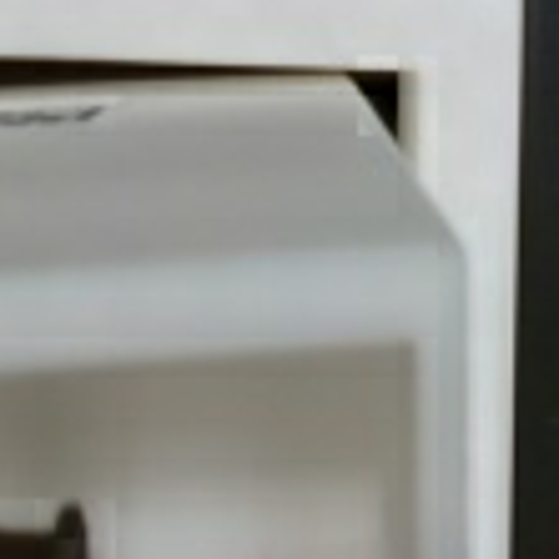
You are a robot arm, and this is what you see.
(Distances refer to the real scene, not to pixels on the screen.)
pixel (x=556, y=516)–pixel (x=475, y=118) distance: 7.0 centimetres
pixel (x=496, y=475) distance to camera: 15.7 centimetres
distance camera to pixel (x=224, y=32): 14.7 centimetres
pixel (x=556, y=516) depth (from camera): 19.0 centimetres
pixel (x=425, y=32) → pixel (x=224, y=32) length: 3.8 centimetres
pixel (x=425, y=32) range from camera: 14.8 centimetres
distance from camera to pixel (x=485, y=214): 15.1 centimetres
